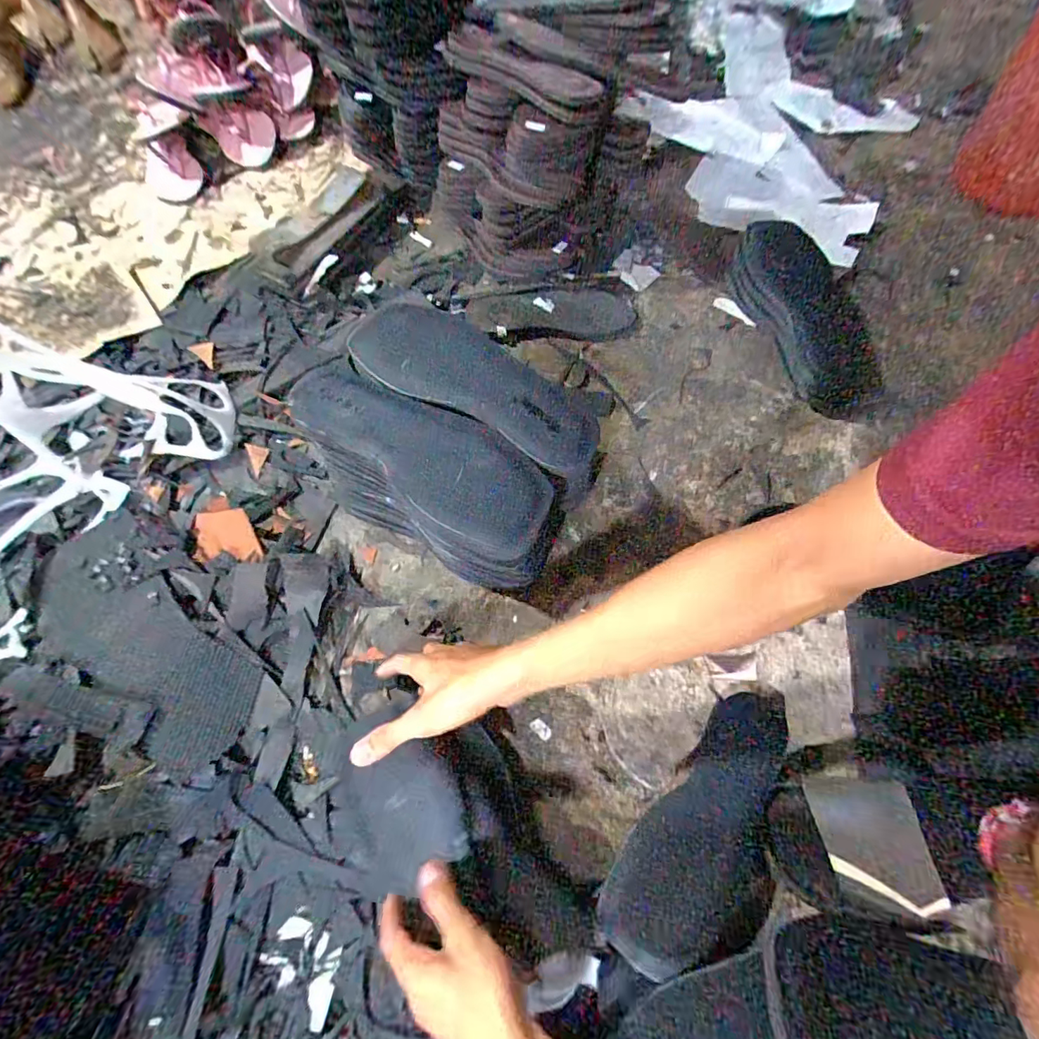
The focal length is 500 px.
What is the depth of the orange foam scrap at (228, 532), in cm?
56.2
